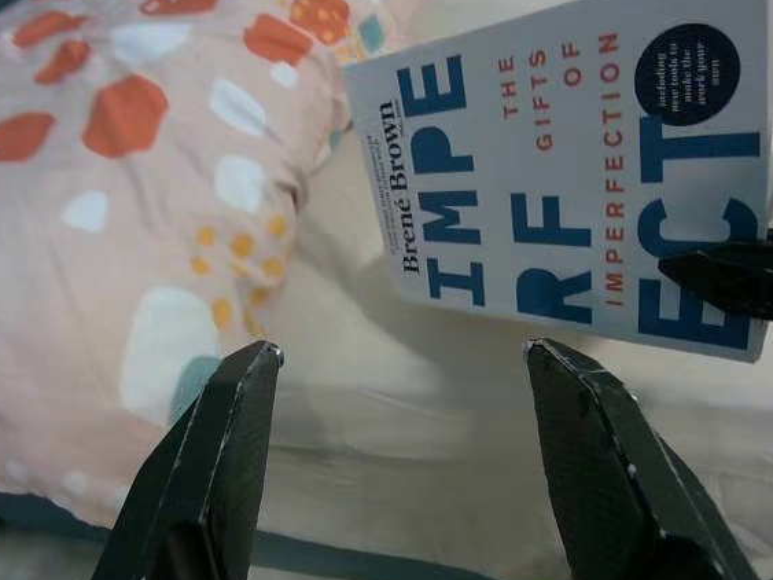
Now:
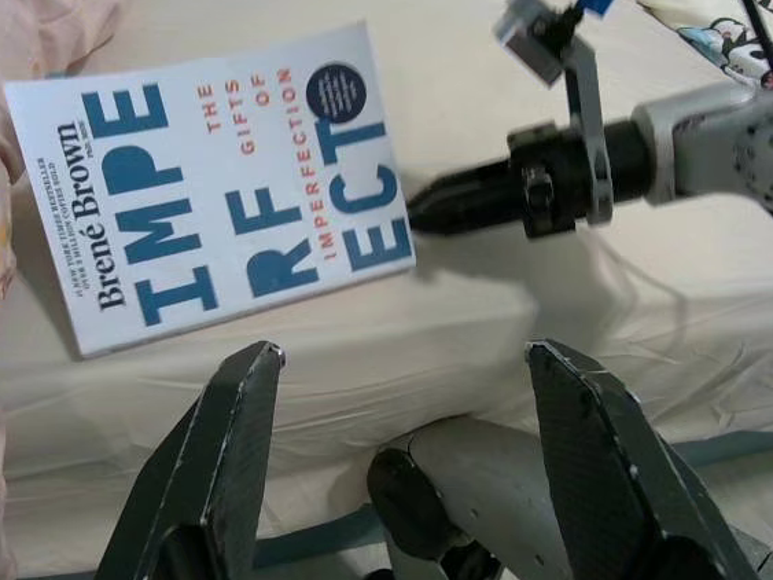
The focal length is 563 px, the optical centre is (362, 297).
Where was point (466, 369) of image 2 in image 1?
hidden
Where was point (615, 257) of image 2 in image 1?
out of view
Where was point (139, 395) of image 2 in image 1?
[357, 402]
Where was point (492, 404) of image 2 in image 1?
hidden
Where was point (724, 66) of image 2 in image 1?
out of view
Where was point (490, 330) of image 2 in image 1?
[699, 415]
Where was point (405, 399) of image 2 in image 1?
hidden
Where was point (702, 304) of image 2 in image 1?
out of view
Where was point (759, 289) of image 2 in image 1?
out of view
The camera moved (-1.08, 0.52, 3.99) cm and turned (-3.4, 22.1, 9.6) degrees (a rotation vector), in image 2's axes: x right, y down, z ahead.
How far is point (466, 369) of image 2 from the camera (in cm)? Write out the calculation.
In image 1: hidden, so can't triangulate
Depth by eye ≈ 34.5 cm
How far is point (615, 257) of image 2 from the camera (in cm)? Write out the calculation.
In image 1: out of view, so can't triangulate
Depth by eye ≈ 35.8 cm
